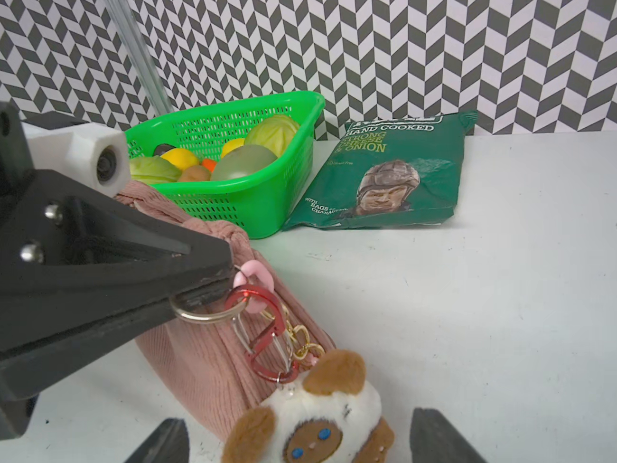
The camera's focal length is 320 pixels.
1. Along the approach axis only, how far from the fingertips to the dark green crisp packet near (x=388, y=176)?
To be level with the dark green crisp packet near (x=388, y=176), the gripper must still advance 0.297 m.
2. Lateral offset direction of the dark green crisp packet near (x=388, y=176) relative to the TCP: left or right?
Relative to the gripper, the dark green crisp packet near (x=388, y=176) is on the right.
